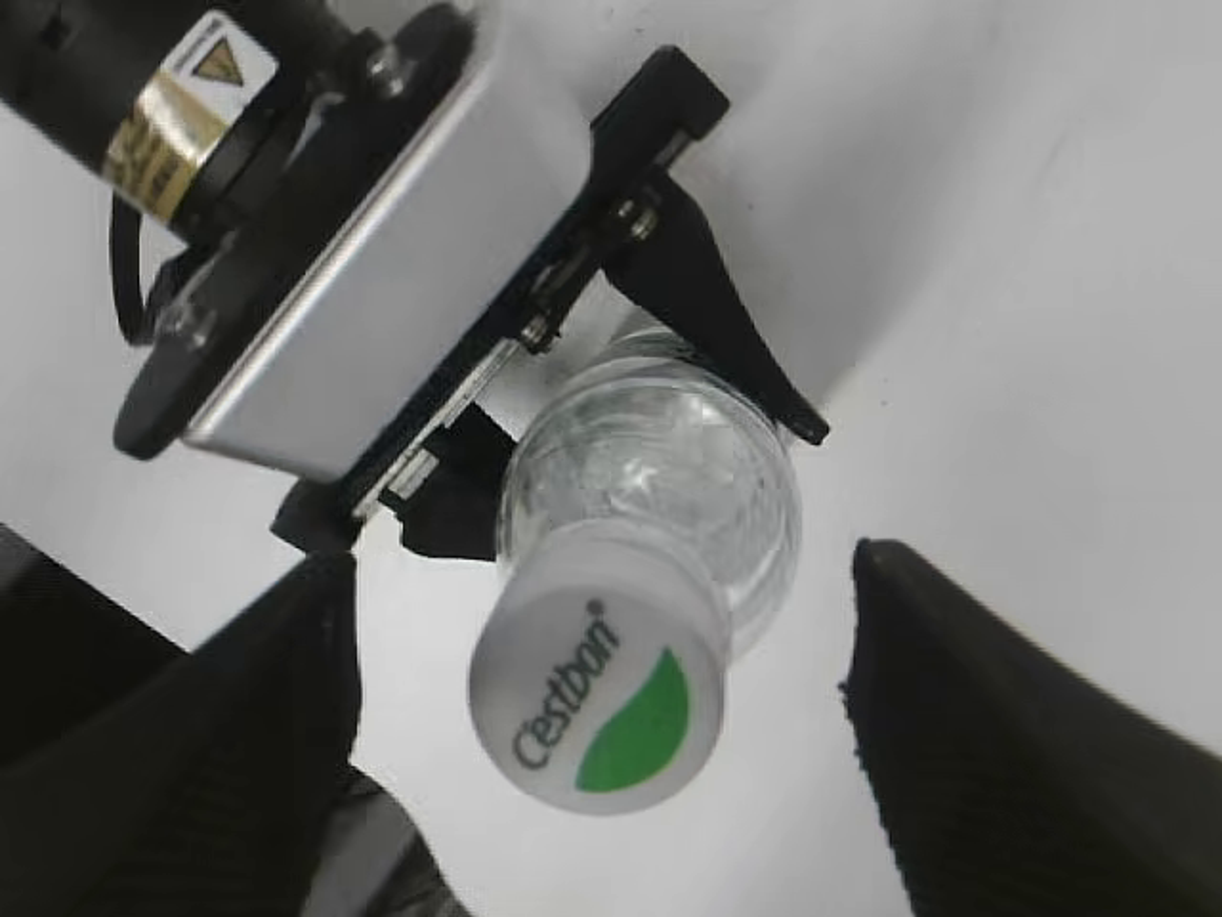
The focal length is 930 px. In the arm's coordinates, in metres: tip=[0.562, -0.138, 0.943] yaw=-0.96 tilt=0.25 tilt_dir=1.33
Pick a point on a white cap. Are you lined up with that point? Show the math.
White cap: at (604, 644)
Spot straight below the gripper: (606, 620)
Offset right in the picture ~ 0.002 m
Offset up in the picture ~ 0.002 m
Picture right, in the arm's axes = (cos(yaw), sin(yaw)) = (cos(-0.96), sin(-0.96)) = (0.574, -0.819)
Picture up, in the arm's axes = (-sin(yaw), cos(yaw)) = (0.819, 0.574)
Move = offset right * picture right + offset up * picture up = 0.002 * (0.574, -0.819) + 0.002 * (0.819, 0.574) = (0.003, 0.000) m
Goal = tip + move = (0.562, -0.138) + (0.003, 0.000) = (0.565, -0.138) m
Distance to move = sqrt(0.003**2 + 0.000**2) = 0.003 m
Lined up (within 0.02 m)? 0.003 < 0.02, so yes
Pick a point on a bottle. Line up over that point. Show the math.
Bottle: at (652, 533)
Spot straight below the gripper: (606, 620)
Offset right in the picture ~ 0.005 m
Offset up in the picture ~ 0.009 m
Picture right, in the arm's axes = (cos(yaw), sin(yaw)) = (cos(-0.96), sin(-0.96)) = (0.574, -0.819)
Picture up, in the arm's axes = (-sin(yaw), cos(yaw)) = (0.819, 0.574)
Move = offset right * picture right + offset up * picture up = 0.005 * (0.574, -0.819) + 0.009 * (0.819, 0.574) = (0.010, 0.001) m
Goal = tip + move = (0.562, -0.138) + (0.010, 0.001) = (0.572, -0.137) m
Distance to move = sqrt(0.010**2 + 0.001**2) = 0.010 m
Lined up already (within 0.02 m)? 0.010 < 0.02, so yes
